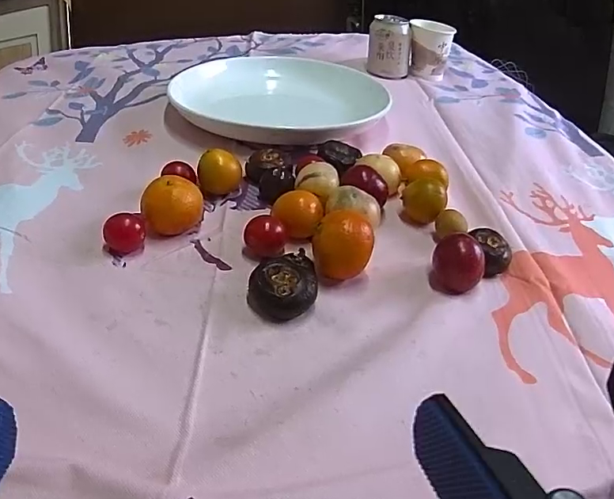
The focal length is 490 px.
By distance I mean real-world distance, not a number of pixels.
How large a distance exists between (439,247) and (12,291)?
0.964ft

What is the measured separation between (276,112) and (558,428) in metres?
0.44

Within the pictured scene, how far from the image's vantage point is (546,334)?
0.30 metres

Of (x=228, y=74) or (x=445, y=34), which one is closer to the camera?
(x=228, y=74)

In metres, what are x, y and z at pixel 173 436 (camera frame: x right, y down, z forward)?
(-0.063, 0.092, 0.220)

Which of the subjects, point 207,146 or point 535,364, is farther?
point 207,146

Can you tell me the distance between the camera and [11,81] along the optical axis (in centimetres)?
63.4

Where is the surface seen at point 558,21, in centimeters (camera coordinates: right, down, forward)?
(88.4, -75.3, 136.0)

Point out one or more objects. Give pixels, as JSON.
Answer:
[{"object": "white plate", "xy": [188, 100]}]

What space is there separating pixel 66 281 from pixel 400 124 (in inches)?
16.18

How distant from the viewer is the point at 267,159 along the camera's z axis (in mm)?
419

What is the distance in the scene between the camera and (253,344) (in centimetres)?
27.8

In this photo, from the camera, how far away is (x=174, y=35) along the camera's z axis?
4.198 ft

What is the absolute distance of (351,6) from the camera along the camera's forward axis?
1335 mm

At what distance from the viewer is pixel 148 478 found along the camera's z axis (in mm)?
198

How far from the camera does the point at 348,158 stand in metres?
0.43

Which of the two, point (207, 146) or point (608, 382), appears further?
point (207, 146)

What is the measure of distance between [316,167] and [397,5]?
1.13 metres
